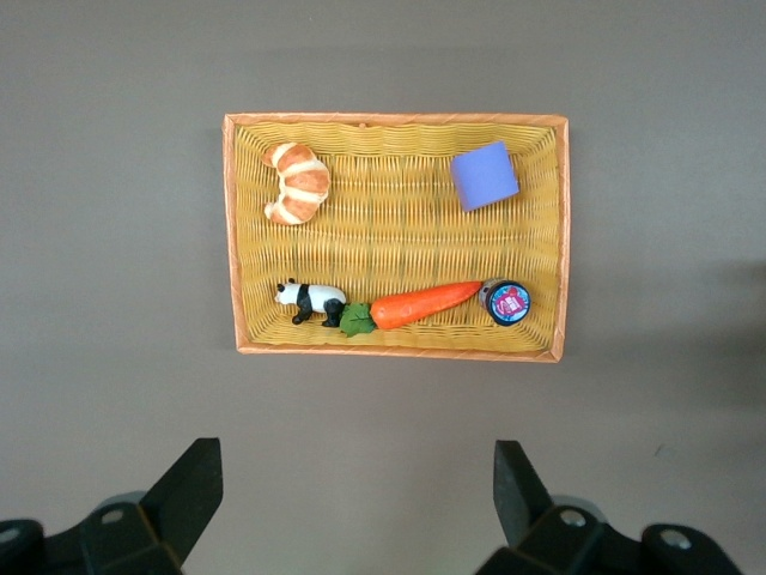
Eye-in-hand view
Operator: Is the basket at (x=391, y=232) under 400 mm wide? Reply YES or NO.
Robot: YES
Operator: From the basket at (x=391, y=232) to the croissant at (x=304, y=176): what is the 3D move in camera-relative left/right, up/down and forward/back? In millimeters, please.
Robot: left by 102, then up by 59, then back by 52
